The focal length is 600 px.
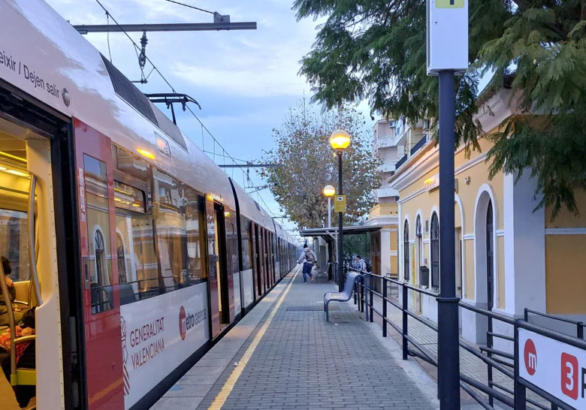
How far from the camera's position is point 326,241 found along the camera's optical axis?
36.1 m

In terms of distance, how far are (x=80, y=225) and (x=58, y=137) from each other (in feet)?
2.12

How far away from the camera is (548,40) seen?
761 centimetres

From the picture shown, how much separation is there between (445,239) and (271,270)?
68.1 ft

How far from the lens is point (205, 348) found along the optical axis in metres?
9.28

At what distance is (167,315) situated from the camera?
6809mm

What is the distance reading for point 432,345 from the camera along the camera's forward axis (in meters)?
10.3

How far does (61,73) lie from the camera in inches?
171

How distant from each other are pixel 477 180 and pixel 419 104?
358 cm

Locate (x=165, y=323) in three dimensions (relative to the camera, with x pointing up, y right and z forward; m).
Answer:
(-1.34, -1.44, 6.74)

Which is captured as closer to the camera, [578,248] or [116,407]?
[116,407]

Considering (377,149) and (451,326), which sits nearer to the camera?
(451,326)

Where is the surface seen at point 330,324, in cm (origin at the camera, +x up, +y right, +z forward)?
(-256, 81, 1263)

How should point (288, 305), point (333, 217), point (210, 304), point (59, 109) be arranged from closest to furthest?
point (59, 109), point (210, 304), point (288, 305), point (333, 217)

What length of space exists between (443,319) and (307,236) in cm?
2488

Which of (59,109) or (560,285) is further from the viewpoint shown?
(560,285)

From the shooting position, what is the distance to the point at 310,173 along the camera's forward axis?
115ft

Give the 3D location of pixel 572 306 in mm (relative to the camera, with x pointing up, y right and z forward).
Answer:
(-1702, 4680, 9778)

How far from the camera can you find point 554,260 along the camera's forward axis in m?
9.80

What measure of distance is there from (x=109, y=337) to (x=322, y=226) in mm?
33587

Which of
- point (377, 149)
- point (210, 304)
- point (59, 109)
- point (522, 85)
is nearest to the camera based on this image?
point (59, 109)

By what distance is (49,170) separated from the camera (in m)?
4.30

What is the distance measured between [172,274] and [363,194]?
29.7m
